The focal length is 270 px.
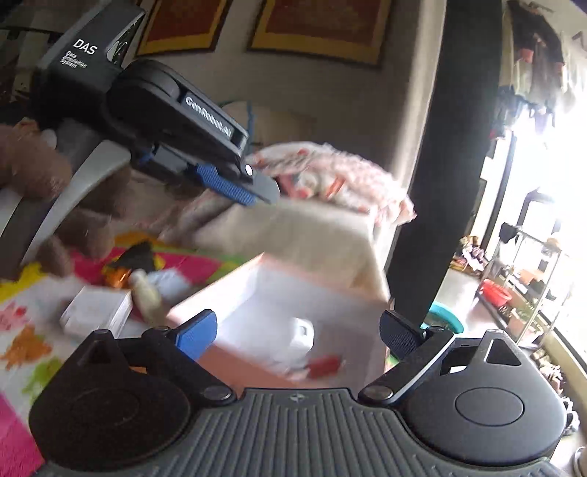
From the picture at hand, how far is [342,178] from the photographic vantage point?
49.0 cm

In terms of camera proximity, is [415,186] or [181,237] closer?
[181,237]

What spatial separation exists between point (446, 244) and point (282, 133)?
786 millimetres

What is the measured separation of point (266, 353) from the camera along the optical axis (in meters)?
0.29

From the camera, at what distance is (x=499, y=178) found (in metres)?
2.84

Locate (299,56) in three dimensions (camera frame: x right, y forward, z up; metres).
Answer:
(0.017, 1.127, 0.949)

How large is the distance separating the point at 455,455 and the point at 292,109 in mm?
1337

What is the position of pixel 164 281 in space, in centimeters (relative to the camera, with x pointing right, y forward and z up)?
(-18.4, 34.8, -4.8)

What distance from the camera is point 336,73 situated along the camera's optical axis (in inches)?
43.59

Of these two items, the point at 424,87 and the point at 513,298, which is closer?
the point at 424,87

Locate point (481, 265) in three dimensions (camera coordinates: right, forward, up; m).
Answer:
(2.234, 2.759, -0.217)

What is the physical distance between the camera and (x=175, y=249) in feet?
1.58

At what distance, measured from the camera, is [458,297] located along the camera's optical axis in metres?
2.11

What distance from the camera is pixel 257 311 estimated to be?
0.37 m

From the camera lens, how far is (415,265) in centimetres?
97.4

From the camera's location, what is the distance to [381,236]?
2.417ft

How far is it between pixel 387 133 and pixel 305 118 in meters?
0.49

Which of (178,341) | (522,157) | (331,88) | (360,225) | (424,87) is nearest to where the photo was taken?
(178,341)

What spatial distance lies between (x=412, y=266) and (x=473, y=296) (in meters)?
1.81

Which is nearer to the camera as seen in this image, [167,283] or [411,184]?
[167,283]

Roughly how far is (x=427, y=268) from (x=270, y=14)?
4.940ft

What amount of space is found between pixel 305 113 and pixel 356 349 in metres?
1.12

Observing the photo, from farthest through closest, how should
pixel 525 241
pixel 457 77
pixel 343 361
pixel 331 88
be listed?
pixel 525 241 → pixel 331 88 → pixel 457 77 → pixel 343 361
